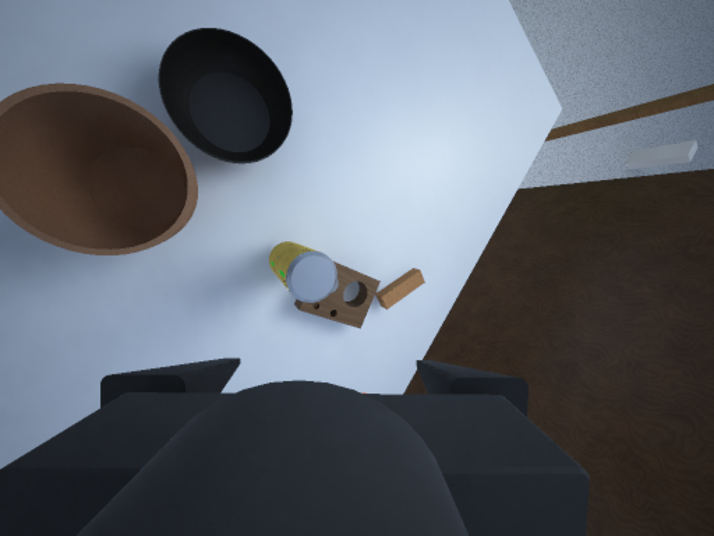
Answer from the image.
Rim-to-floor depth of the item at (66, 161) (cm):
10.0cm
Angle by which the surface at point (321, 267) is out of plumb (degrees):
89 deg
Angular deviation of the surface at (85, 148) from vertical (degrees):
16 deg
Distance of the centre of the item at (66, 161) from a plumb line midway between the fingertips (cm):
17.6cm
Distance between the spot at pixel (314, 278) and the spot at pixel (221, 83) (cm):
25.7cm
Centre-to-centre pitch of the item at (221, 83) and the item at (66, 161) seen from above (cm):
13.5cm
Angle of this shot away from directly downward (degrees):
28 deg
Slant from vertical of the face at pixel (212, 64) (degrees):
40 deg
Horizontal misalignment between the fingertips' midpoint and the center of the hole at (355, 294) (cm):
12.4cm
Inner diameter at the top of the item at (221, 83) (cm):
12.4cm
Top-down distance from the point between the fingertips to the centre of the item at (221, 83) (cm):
20.9cm
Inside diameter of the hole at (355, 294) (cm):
4.1cm
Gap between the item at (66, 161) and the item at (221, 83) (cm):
1.3cm
